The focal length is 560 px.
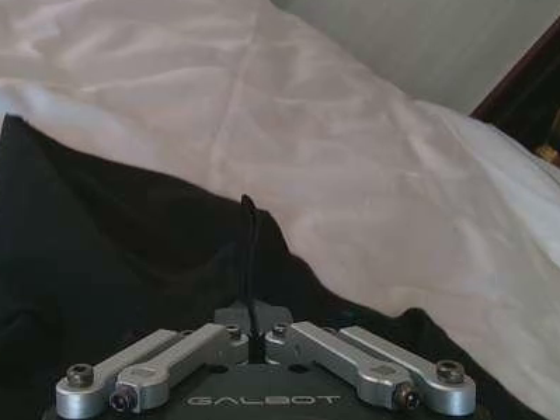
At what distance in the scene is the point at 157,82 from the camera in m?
0.52

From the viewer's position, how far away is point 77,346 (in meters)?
0.24

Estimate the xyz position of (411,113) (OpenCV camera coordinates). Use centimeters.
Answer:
(29.4, -21.9, 128.1)

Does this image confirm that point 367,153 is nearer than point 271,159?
No

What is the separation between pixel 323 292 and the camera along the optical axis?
410 millimetres

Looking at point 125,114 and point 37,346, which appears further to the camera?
point 125,114

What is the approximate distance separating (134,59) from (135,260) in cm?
30.1

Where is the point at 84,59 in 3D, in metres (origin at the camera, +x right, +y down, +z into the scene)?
(-0.174, -0.135, 0.476)

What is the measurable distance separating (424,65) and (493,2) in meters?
0.52

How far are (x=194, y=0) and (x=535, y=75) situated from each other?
3.12m

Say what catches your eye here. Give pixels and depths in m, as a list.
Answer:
- black fabric (89, 267): 0.267 m

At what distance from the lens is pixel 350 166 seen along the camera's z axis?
2.227 ft

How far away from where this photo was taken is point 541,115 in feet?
11.45

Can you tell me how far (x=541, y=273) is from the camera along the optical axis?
0.86 m

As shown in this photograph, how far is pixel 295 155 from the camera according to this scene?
59.9 cm

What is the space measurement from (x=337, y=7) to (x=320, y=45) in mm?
2288

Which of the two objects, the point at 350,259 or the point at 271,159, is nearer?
the point at 350,259

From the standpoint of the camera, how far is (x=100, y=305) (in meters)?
0.26
